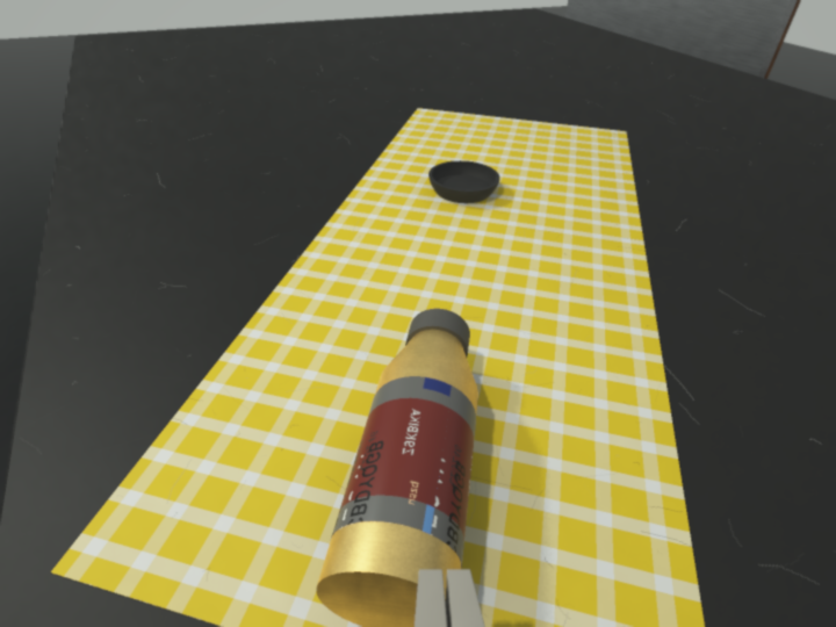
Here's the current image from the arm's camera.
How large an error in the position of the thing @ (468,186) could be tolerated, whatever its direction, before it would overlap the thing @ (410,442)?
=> 0.173 m
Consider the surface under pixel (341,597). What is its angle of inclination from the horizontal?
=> 90°
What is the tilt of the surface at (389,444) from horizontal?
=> 21°
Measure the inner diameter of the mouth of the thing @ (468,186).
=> 0.052 m
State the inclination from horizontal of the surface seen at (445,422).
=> 28°
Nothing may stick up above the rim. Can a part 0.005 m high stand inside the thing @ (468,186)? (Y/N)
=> Y
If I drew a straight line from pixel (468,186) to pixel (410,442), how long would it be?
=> 0.290 m
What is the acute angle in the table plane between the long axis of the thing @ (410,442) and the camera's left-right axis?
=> 81°
